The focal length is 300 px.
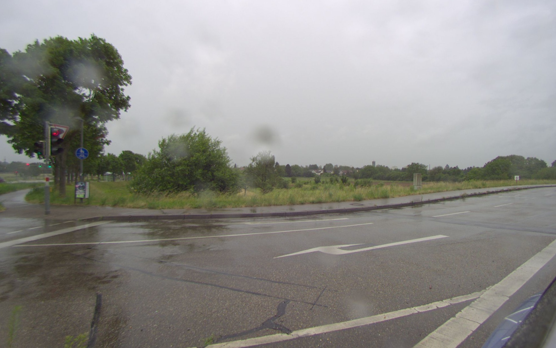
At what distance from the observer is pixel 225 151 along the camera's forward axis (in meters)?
24.7

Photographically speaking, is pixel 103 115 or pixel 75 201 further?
pixel 103 115

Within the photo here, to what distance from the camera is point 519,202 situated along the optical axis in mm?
15780

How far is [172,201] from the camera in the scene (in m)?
14.1

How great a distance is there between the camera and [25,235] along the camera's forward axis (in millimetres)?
7933

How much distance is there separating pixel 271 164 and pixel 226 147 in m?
28.6

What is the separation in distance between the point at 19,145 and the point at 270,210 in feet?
72.0

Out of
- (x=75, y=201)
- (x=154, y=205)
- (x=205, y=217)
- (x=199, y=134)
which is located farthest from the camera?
(x=199, y=134)

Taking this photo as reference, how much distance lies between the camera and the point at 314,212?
12.6m

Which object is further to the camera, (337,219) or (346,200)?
(346,200)

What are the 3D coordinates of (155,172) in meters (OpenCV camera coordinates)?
(-8.50, -0.12, 20.55)

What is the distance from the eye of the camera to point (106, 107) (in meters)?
17.5

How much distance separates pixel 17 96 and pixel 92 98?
5.41 m

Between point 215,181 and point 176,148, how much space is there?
12.4ft

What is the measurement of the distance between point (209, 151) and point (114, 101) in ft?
23.4

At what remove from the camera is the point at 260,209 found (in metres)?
13.3

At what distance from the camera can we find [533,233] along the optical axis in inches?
294

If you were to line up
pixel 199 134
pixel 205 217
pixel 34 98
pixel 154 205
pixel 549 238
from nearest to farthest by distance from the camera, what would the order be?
pixel 549 238
pixel 205 217
pixel 154 205
pixel 34 98
pixel 199 134

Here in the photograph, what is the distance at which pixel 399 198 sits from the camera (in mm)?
17555

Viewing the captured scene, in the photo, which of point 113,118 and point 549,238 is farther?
point 113,118

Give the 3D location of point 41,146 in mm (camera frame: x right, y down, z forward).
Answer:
(-9658, -1100, 12018)

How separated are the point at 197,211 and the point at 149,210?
6.83 feet

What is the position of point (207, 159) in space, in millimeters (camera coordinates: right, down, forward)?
(-5385, -1064, 22561)
